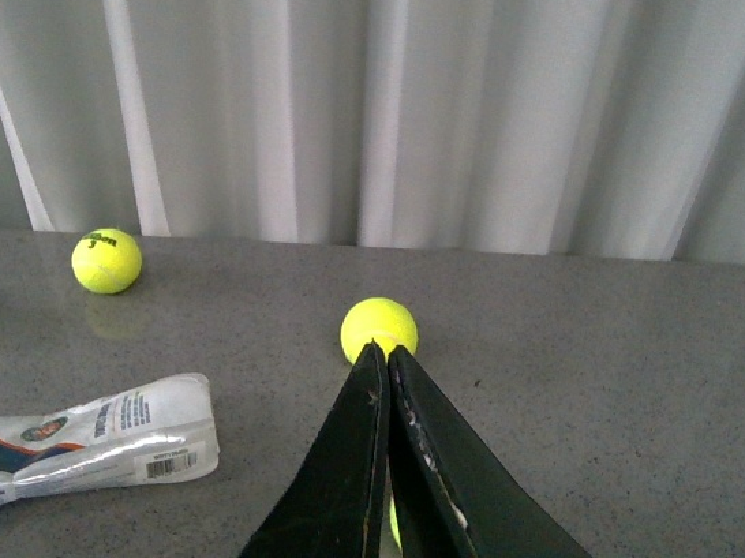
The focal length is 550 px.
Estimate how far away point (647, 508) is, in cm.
38.1
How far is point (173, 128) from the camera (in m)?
0.621
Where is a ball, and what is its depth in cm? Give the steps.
Location: (107, 258)
Opposite edges: (106, 229), (106, 294)
Apparent size = 294 - 229 = 65 px
Actual size ≈ 6.7 cm
Distance from the camera = focal length × actual size / apparent size = 550 × 6.7 / 65 = 56.7 cm
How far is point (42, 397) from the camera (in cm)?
45.8
